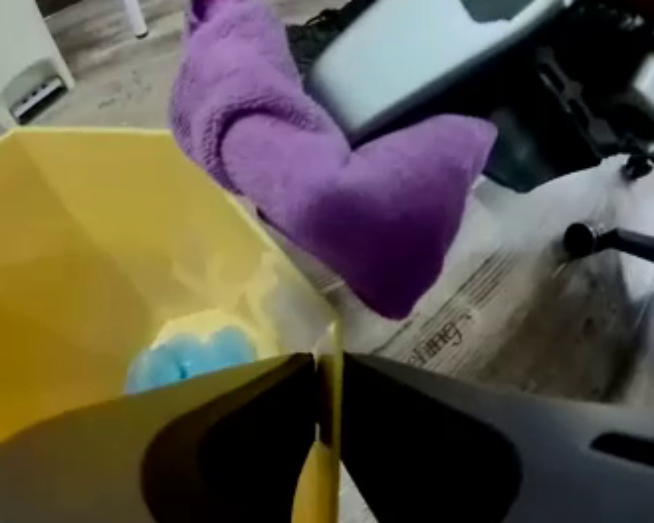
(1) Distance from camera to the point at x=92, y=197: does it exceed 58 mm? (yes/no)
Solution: Yes.
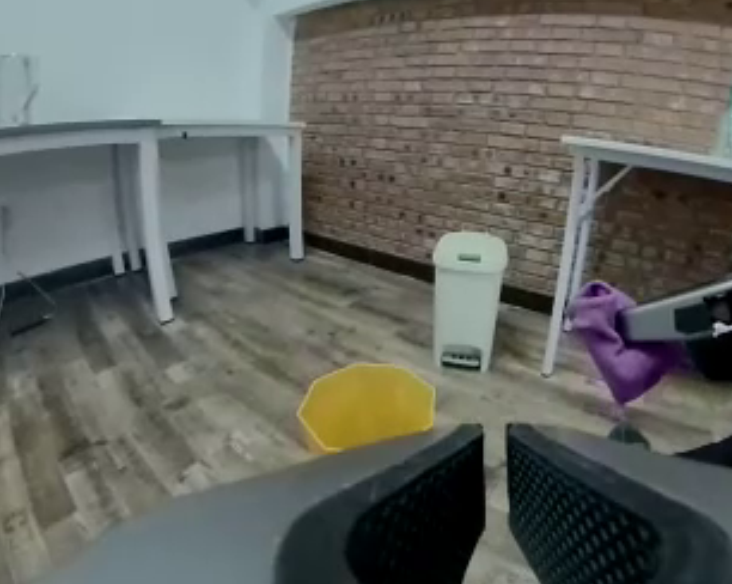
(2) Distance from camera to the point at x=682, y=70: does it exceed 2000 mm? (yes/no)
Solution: No.
